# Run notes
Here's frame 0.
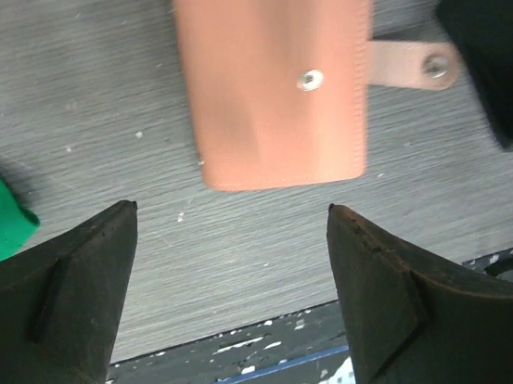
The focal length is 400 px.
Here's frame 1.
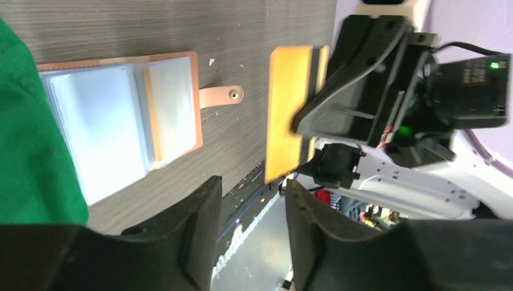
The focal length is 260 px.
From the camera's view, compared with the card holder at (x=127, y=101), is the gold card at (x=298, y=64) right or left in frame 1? right
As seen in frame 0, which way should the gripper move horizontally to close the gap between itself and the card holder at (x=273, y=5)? right
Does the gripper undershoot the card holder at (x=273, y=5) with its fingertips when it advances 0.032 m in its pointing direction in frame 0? yes
